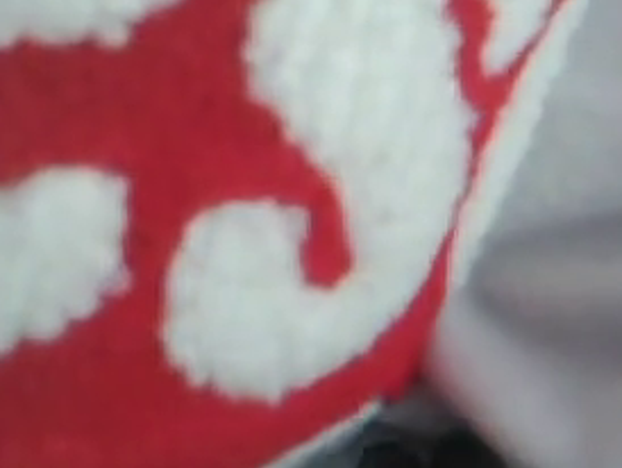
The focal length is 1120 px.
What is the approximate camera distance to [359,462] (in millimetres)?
110

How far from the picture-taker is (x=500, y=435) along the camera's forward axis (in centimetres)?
10.9

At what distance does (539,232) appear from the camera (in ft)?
0.361

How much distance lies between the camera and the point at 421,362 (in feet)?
0.368

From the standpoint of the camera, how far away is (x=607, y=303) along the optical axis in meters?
0.108

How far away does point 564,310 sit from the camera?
0.358 feet

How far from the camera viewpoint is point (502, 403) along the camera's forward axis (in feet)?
0.358

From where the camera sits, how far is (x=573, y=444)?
10.6cm
